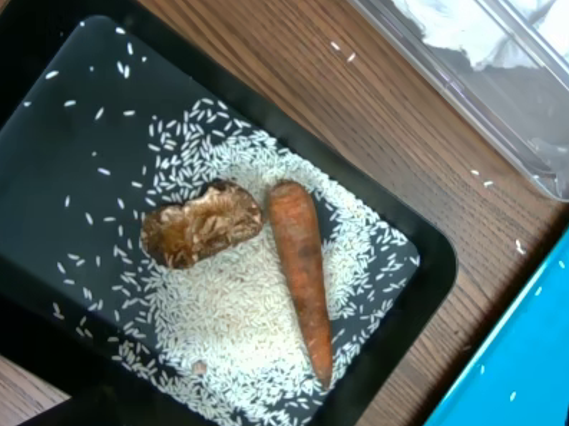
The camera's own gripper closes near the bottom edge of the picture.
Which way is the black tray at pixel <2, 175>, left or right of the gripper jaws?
left
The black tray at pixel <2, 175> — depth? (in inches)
10.3 inches
